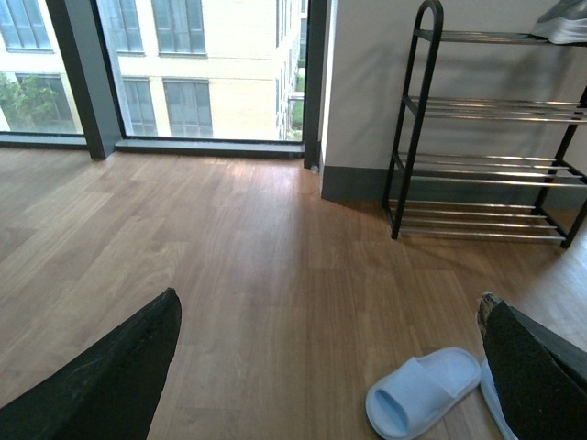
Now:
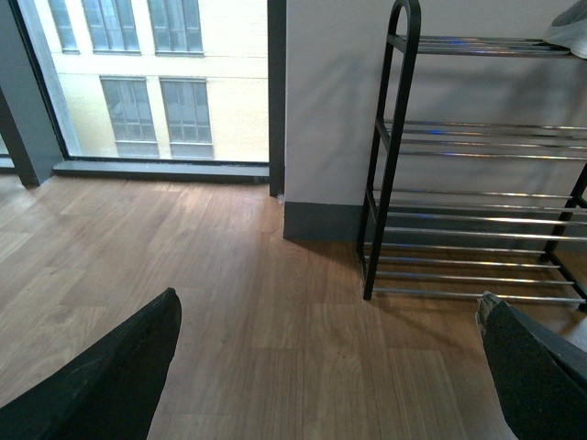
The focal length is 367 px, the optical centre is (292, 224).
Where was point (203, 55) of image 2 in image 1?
[205, 56]
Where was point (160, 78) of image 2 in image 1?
[164, 79]
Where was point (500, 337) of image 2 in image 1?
on the gripper
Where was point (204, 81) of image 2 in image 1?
[206, 82]
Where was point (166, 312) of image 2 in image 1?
on the gripper
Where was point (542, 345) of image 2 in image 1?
on the gripper
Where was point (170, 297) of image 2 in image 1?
on the gripper
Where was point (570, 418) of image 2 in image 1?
on the gripper
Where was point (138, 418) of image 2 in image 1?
on the gripper
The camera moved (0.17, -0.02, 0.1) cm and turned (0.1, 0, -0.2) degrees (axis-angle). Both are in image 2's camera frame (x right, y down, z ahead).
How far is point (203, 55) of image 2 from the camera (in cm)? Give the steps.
Same point in image 1: (205, 56)
Lens distortion: small
With the camera's turn undone = (205, 56) rotated by (-0.1, 0, 0.2) degrees = (206, 56)
Disparity in x = 206 - 203 = 3 px, too small to triangulate
Estimated depth ≈ 126.0 cm
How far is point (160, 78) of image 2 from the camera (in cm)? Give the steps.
Same point in image 1: (164, 79)
Lens distortion: small
With the camera's turn undone = (164, 79) rotated by (-0.1, 0, 0.2) degrees = (165, 79)
Disparity in x = 165 - 160 = 5 px, too small to triangulate
Estimated depth ≈ 130.9 cm
